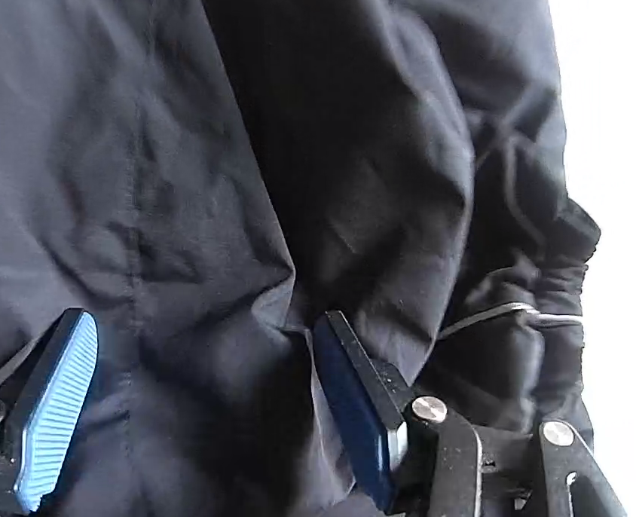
Checking pixel (543, 462) against pixel (364, 385), the one with less depth is pixel (543, 462).
Seen from the camera, pixel (521, 512) lies at a depth of 66 mm.
Of the two, pixel (496, 490) and pixel (123, 300), the farther is pixel (123, 300).
